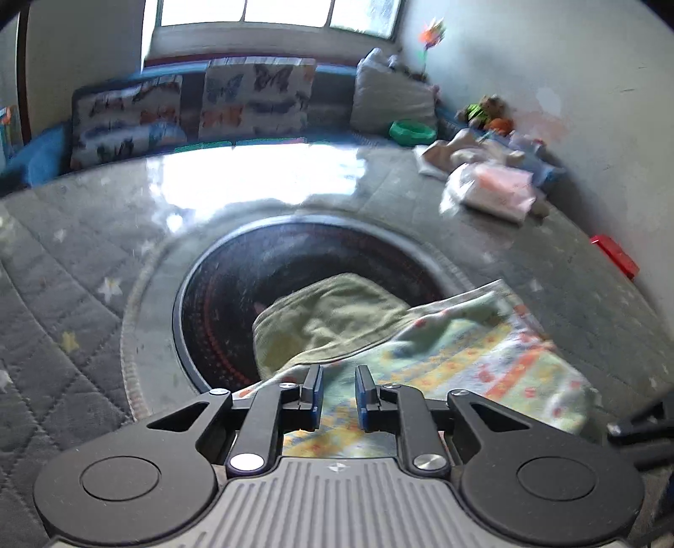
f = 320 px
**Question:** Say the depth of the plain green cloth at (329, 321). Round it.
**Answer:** 9 in

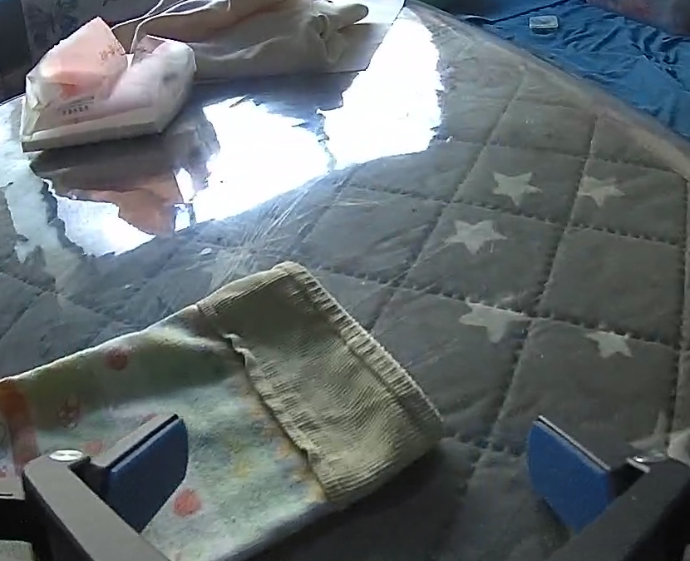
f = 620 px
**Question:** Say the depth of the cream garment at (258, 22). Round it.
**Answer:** 18 in

